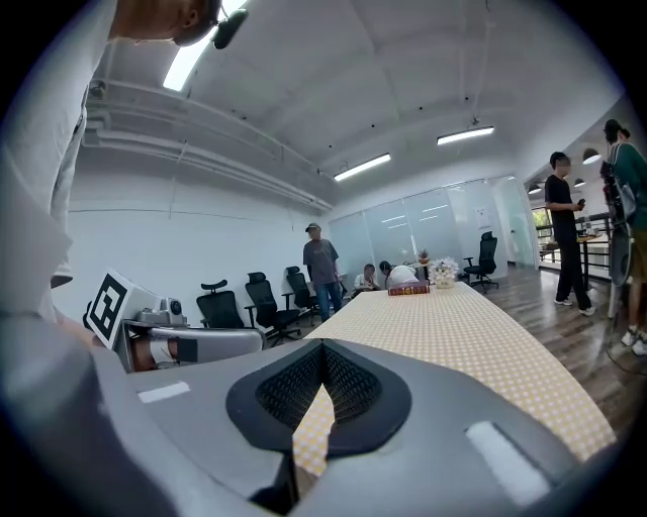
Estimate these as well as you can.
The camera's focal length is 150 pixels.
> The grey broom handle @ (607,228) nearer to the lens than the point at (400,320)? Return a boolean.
There isn't a grey broom handle in this view.
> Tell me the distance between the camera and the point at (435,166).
2.82 m
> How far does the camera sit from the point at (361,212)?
3.98 m
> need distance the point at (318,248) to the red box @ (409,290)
1.46 m
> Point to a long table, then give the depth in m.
(455,322), 0.43 m
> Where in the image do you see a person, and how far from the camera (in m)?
(320,265), 2.17 m
